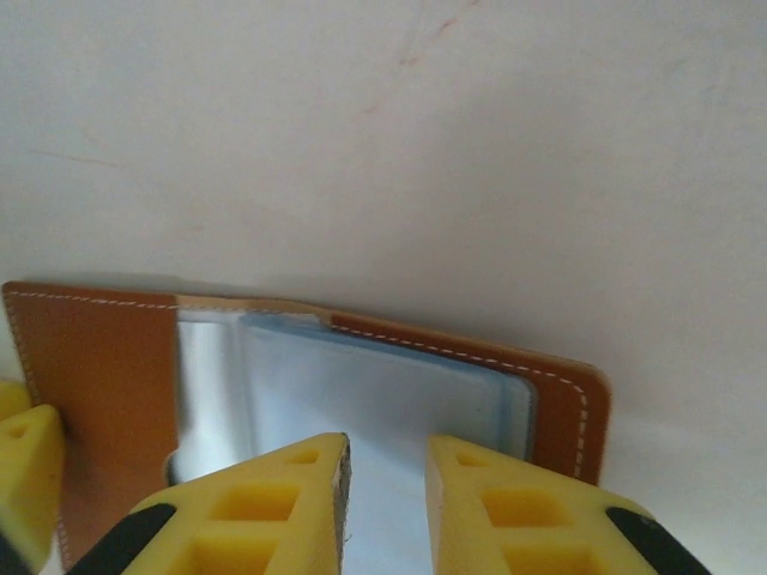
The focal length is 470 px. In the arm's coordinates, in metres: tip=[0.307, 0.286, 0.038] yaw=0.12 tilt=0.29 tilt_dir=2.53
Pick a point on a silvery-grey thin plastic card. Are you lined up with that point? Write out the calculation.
Silvery-grey thin plastic card: at (358, 383)
Where the gripper would land: (401, 417)
Offset right in the picture ≈ -0.010 m
Offset up in the picture ≈ 0.007 m
Picture right, in the arm's axes = (cos(yaw), sin(yaw)) = (cos(0.12), sin(0.12)) = (0.993, 0.120)
Picture up, in the arm's axes = (-sin(yaw), cos(yaw)) = (-0.120, 0.993)
Move = offset right * picture right + offset up * picture up = -0.010 * (0.993, 0.120) + 0.007 * (-0.120, 0.993) = (-0.011, 0.006) m
New position = tip + move = (0.307, 0.286) + (-0.011, 0.006) = (0.296, 0.292) m
Distance to move = sqrt((-0.011)^2 + 0.006^2) = 0.013 m
Lined up (within 0.02 m)? 0.013 < 0.02, so yes
